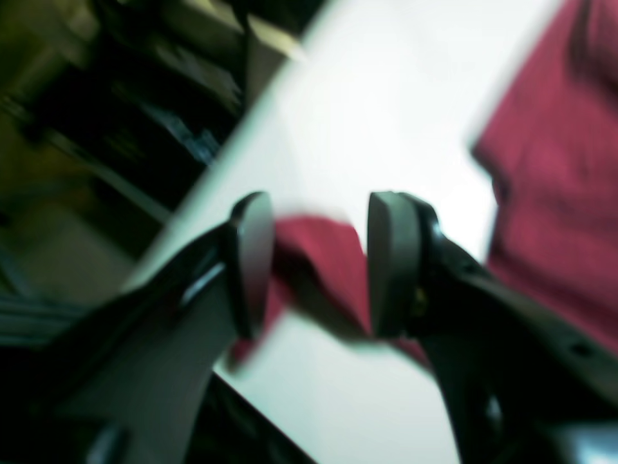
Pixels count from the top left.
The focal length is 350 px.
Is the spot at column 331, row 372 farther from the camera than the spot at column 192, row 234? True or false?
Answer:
false
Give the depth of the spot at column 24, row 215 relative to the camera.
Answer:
127.9 centimeters
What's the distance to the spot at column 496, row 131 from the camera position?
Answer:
26.2 centimeters
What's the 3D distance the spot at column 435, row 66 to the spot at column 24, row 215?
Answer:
149.3 centimeters
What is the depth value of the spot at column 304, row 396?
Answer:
23.3 centimeters
